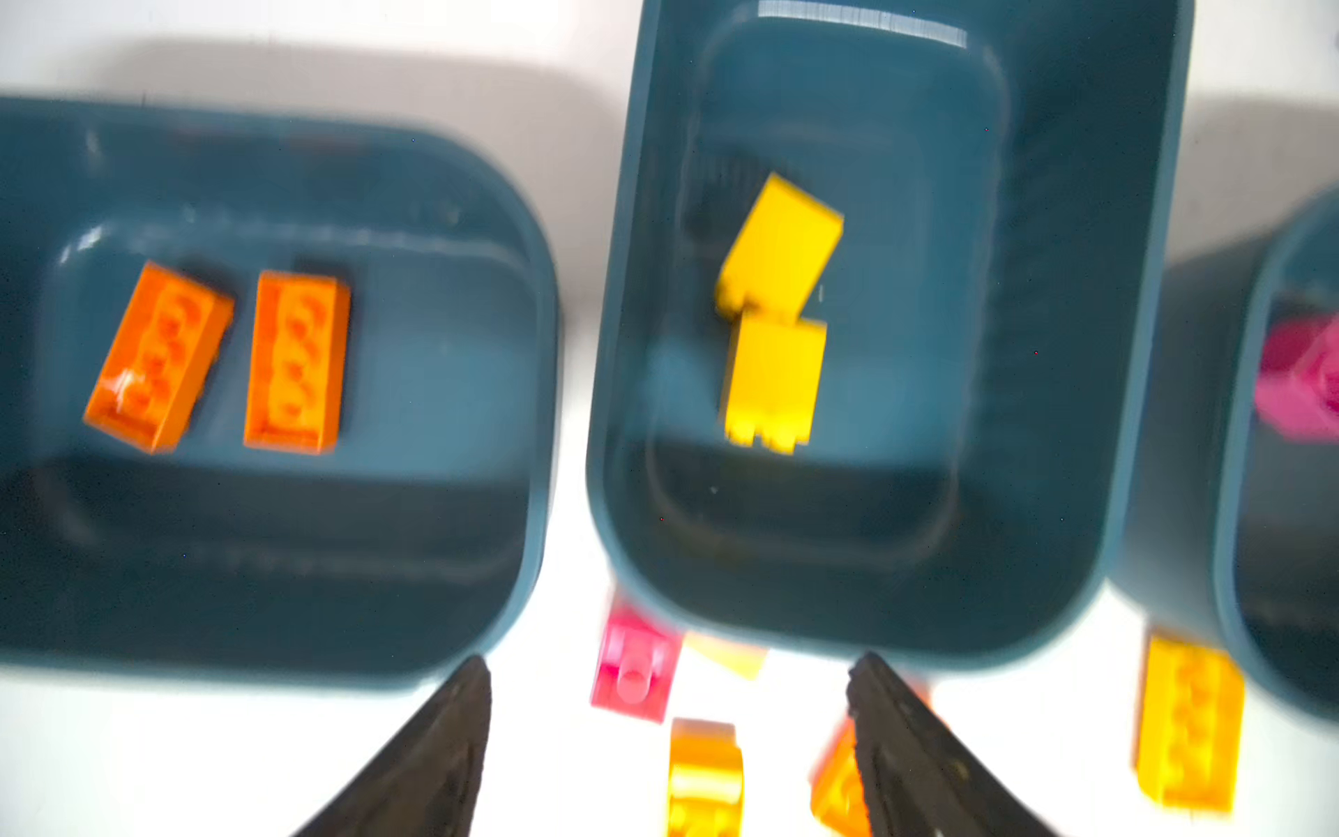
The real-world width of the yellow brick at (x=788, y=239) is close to 3.3 cm.
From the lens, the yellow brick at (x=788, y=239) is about 17.3 cm away.
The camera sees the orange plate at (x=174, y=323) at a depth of 19.6 cm.
